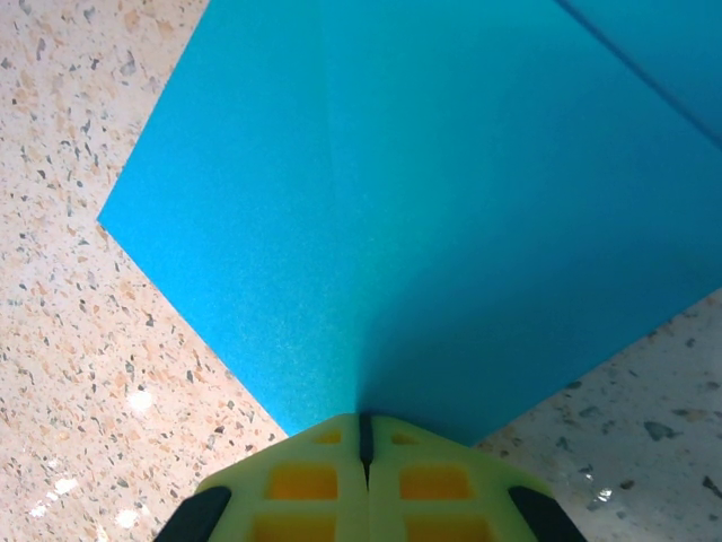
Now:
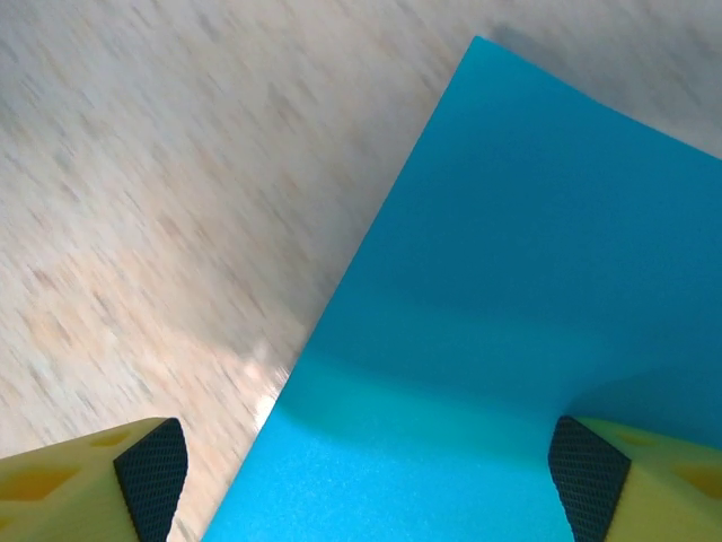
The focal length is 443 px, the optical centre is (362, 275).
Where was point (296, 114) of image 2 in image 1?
out of view
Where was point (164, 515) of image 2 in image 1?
on the gripper
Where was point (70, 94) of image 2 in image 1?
out of view
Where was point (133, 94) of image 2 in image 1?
out of view
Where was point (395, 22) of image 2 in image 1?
out of view
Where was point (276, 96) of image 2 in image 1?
out of view
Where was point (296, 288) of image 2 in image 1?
out of view
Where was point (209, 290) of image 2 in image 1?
out of view
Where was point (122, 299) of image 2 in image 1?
out of view
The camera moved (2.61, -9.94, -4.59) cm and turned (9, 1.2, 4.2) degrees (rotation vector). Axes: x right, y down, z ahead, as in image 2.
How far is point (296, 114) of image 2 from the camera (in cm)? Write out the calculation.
Match in image 1: out of view, so can't triangulate
Estimated depth: about 10.5 cm
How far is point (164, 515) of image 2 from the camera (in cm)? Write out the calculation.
Match in image 1: it moves with the camera, so can't triangulate
Estimated depth: about 8.5 cm
